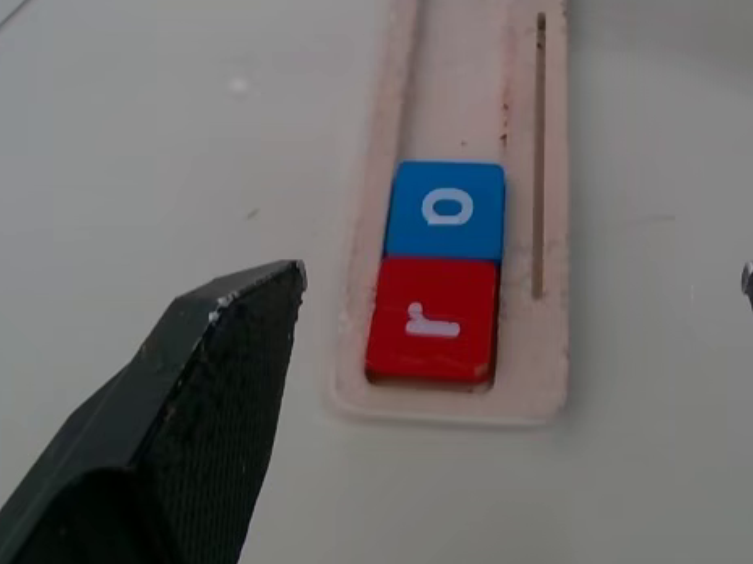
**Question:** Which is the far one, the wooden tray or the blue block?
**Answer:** The wooden tray.

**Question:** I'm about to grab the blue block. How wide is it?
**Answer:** 31 mm.

